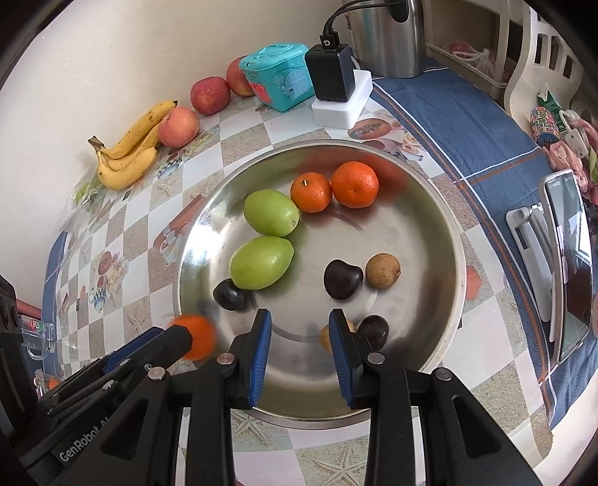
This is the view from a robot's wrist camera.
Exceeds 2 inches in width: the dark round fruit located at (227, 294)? No.
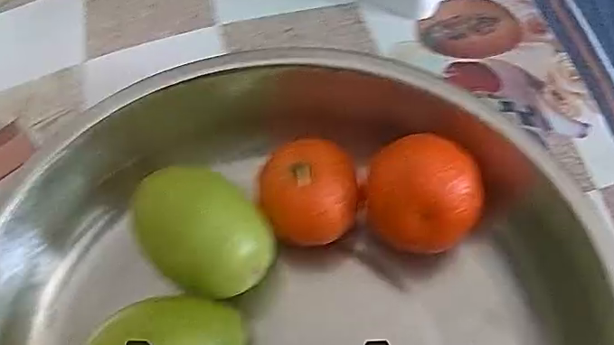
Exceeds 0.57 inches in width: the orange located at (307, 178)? Yes.
